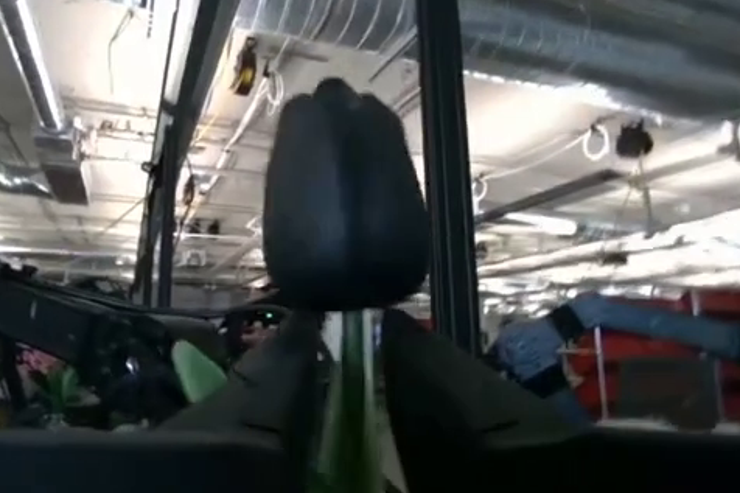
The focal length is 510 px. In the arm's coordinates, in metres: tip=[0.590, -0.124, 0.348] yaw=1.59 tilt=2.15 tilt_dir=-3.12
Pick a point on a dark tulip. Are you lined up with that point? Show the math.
Dark tulip: at (335, 220)
Spot straight below the gripper: (356, 427)
Gap right in the image ≈ -0.005 m
Gap up in the image ≈ -0.016 m, ignoring height (the point only appears above the landing spot because of the viewpoint)
Image right, in the arm's axes = (cos(yaw), sin(yaw)) = (cos(1.59), sin(1.59)) = (-0.019, 1.000)
Image up, in the arm's axes = (-sin(yaw), cos(yaw)) = (-1.000, -0.019)
Move = gap right × image right + gap up × image up = -0.005 × (-0.019, 1.000) + (-0.016) × (-1.000, -0.019) = (0.016, -0.005) m
Target = tip + move = (0.590, -0.124) + (0.016, -0.005) = (0.606, -0.129) m
Distance to move = √(0.016² + (-0.005)²) = 0.017 m
Lined up (within 0.02 m)? 0.017 < 0.02, so yes
